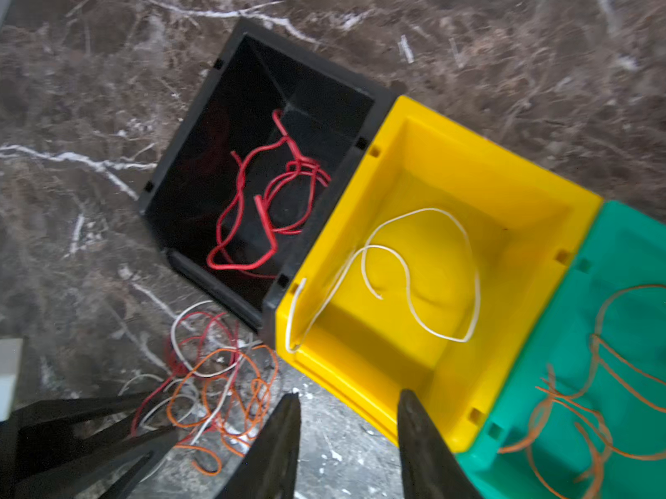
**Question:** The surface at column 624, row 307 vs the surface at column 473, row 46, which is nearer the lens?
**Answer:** surface at column 624, row 307

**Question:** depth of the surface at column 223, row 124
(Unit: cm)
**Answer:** 21.0

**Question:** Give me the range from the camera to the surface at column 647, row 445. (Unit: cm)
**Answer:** 17.6

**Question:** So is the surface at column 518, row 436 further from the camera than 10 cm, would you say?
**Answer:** yes

